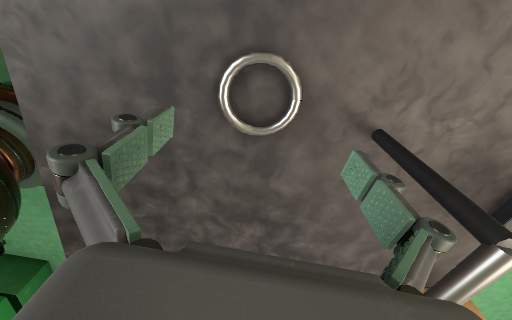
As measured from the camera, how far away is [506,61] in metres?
0.27

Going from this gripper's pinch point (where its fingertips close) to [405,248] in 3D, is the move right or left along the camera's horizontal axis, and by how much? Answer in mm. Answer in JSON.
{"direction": "right", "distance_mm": 57}

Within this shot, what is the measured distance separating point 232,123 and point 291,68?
0.350 feet

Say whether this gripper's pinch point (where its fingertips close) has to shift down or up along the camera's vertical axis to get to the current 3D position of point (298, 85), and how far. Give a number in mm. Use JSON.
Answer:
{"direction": "up", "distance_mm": 83}

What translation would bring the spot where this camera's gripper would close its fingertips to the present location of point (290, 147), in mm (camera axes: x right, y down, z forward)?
(49, -6, 172)

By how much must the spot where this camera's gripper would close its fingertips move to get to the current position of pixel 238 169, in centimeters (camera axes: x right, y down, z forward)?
(-3.5, 3.0, 19.6)

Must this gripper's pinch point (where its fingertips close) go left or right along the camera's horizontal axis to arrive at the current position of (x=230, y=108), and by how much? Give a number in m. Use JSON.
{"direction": "left", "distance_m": 0.041}

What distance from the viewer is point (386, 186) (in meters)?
0.13

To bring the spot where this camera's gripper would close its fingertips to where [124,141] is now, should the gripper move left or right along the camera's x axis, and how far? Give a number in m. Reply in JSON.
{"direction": "left", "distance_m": 0.069}

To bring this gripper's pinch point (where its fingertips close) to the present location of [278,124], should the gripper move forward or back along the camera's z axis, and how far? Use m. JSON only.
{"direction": "forward", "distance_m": 0.139}

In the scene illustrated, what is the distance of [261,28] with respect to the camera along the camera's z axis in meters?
0.26

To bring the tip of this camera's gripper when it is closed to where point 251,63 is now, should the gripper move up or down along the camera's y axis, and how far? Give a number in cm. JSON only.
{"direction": "up", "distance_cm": 10.6}

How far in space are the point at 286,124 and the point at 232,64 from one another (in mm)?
107

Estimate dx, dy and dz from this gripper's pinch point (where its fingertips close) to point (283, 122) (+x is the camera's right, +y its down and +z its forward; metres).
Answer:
(0.033, -0.039, 0.136)

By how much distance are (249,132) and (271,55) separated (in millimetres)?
105

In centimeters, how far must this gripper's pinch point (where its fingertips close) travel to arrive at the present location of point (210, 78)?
17.1

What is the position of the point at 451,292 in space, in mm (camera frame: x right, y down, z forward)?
(158, 107, 175)

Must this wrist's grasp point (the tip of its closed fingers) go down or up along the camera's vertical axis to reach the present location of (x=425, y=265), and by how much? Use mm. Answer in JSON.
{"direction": "down", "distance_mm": 58}

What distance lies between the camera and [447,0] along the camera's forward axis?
0.24 m

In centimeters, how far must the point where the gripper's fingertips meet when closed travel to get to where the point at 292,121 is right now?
15.2
